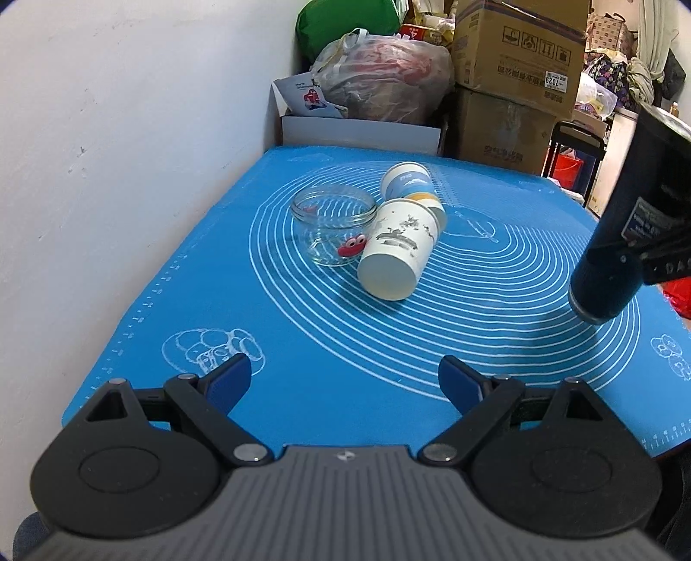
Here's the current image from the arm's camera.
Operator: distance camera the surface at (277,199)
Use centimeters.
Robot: The surface at (277,199) sits about 44.8 cm away.
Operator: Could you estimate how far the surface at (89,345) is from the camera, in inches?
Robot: Approximately 8.5 in.
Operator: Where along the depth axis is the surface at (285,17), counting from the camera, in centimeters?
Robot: 59.5 cm.
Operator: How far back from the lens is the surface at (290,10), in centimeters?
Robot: Looks like 61.3 cm.
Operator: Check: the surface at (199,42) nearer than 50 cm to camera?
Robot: yes
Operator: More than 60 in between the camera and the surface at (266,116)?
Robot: no
